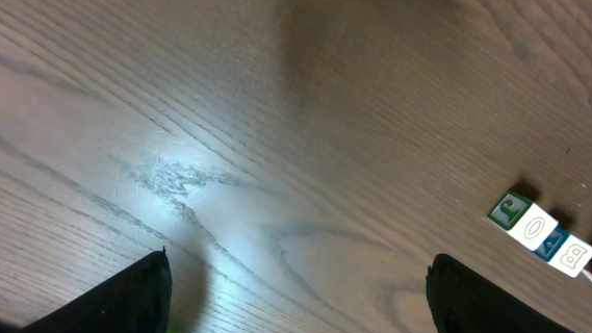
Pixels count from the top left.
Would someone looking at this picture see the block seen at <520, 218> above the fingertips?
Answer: Yes
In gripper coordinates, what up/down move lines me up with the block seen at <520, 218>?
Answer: Down: 8.8 cm
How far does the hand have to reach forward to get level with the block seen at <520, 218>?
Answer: 13.9 cm
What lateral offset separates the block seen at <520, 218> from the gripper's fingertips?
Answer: Right: 17.0 cm
